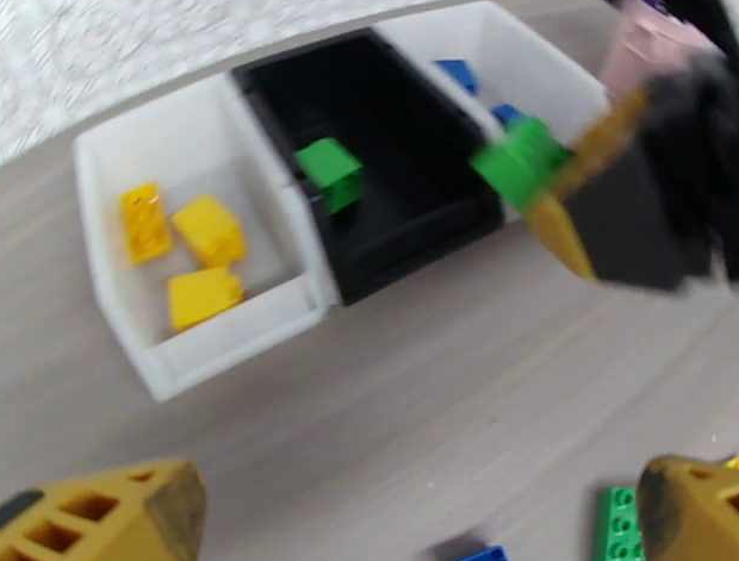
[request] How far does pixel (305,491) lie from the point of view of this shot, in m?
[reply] Roughly 0.256 m
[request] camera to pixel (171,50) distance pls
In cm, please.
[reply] Roughly 44.2 cm
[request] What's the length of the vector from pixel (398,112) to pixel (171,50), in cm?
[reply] Roughly 26.9 cm
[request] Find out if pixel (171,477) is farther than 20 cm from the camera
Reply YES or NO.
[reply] NO
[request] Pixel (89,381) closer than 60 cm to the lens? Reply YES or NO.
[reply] YES
